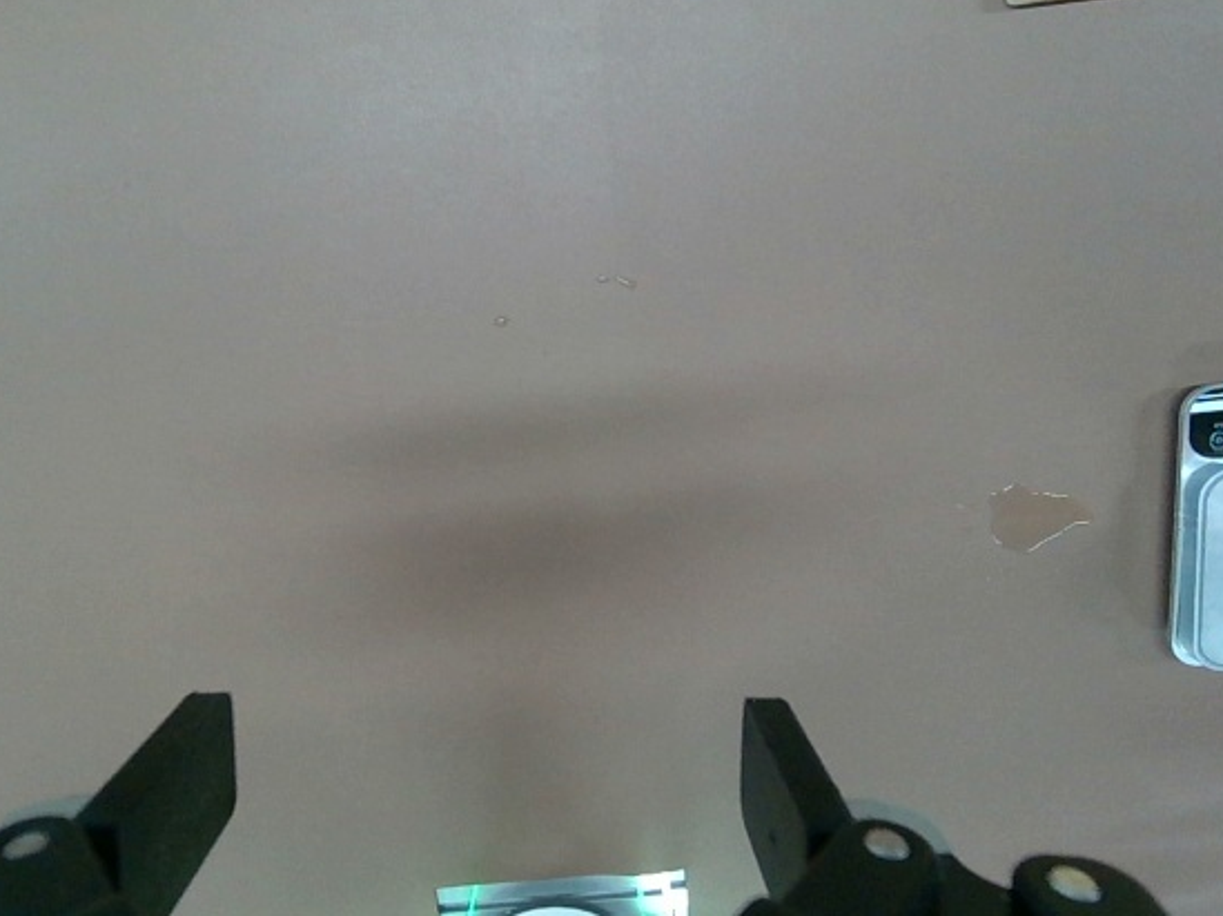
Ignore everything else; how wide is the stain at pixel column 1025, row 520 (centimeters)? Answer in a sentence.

To grasp the stain at pixel column 1025, row 520, the gripper must open about 5.8cm.

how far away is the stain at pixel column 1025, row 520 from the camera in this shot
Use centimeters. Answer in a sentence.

Seen from the camera, the stain at pixel column 1025, row 520 lies at a depth of 60.3cm.

